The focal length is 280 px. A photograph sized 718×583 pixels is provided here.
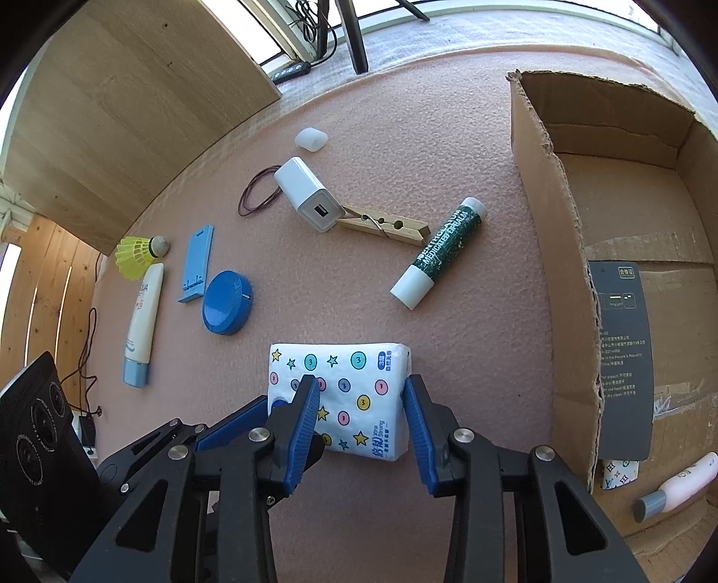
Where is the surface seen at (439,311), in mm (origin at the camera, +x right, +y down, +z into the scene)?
(42, 0, 142)

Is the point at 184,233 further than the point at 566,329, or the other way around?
the point at 184,233

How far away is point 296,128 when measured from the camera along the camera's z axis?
0.23 metres

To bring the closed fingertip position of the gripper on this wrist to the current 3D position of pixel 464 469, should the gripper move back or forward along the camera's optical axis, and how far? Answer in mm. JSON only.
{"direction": "back", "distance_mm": 62}

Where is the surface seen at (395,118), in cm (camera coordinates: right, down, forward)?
(2.9, -15.8, 18.5)

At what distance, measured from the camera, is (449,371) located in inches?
5.23

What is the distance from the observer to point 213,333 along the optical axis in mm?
207

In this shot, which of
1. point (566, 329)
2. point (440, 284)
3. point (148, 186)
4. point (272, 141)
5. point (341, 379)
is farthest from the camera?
point (148, 186)

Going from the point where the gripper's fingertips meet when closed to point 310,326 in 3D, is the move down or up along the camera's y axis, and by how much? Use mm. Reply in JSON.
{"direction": "up", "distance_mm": 27}

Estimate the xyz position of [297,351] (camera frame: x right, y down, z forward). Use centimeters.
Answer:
(-3.1, 2.0, 13.3)

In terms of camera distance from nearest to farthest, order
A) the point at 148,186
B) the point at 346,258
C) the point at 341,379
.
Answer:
the point at 341,379, the point at 346,258, the point at 148,186

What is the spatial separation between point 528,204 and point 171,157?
1.531 ft

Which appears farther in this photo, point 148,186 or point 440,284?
point 148,186

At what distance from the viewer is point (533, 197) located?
4.48 inches

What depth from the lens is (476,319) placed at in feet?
0.44

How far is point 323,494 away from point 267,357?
9.8 centimetres

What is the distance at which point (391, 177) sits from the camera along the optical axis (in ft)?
0.57

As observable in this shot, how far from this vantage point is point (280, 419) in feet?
0.29

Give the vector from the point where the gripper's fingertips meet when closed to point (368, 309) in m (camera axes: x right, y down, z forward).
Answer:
(0.004, -0.038, 0.029)

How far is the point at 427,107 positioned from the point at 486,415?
8.84 inches

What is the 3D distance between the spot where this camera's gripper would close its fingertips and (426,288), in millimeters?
58

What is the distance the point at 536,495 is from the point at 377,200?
17.6 centimetres

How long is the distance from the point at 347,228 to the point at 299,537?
21.4 centimetres

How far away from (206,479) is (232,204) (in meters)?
0.25

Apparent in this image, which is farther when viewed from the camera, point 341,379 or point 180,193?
point 180,193

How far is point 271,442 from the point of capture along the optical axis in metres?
0.07

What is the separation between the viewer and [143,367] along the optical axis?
23.3 cm
